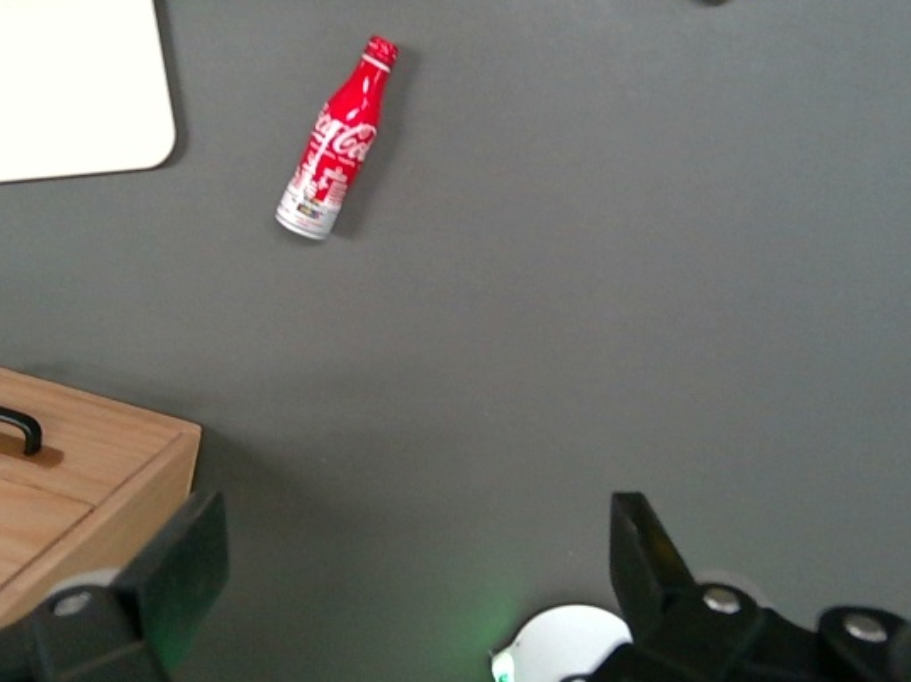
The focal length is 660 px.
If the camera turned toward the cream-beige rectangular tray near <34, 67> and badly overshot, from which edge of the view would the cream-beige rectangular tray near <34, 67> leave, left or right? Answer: right
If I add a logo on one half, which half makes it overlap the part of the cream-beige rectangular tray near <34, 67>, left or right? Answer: left
